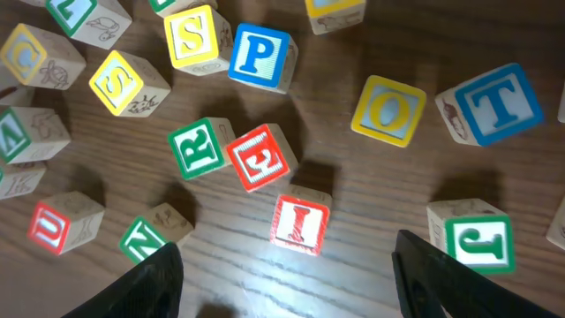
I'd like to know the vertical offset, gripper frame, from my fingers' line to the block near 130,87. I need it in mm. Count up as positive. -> 38
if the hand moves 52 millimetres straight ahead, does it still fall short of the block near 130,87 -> yes
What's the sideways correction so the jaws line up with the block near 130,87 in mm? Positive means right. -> -91
